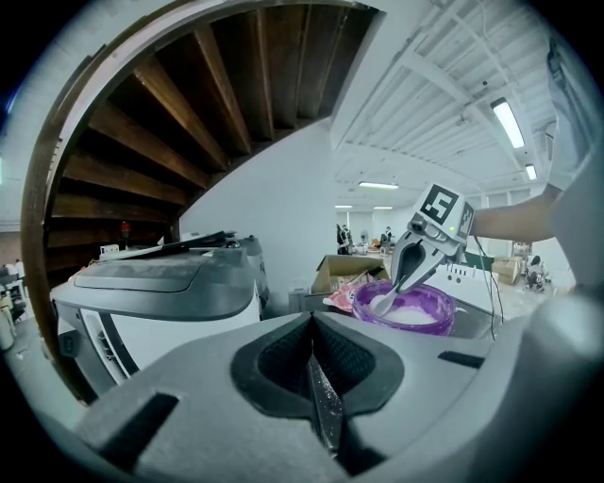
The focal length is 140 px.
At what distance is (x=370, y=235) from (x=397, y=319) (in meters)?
5.349

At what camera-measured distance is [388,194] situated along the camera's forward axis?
4.193 metres

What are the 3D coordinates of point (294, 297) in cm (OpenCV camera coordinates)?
(-9.2, 44.0, 108.2)

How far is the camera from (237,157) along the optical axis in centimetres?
122.8

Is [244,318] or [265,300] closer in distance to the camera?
[244,318]

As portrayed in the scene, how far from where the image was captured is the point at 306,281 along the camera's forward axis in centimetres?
122.2

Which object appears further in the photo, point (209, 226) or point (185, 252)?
point (209, 226)

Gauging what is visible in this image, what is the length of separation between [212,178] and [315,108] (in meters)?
1.268

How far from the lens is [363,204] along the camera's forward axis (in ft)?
15.381

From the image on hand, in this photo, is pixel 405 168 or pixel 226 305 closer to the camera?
pixel 226 305

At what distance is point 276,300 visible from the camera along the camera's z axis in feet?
4.912

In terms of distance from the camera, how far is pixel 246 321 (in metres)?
0.287

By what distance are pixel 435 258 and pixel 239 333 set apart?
277mm

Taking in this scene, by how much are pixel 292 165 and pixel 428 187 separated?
56.01 inches

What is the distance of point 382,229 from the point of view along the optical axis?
4.979m

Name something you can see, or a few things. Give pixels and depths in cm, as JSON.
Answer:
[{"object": "spoon", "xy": [385, 303], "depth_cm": 22.9}, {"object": "powder", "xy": [415, 312], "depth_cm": 22.7}]

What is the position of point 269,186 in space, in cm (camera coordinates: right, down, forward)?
(-37.0, -55.7, 135.0)

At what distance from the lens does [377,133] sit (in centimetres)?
175.1
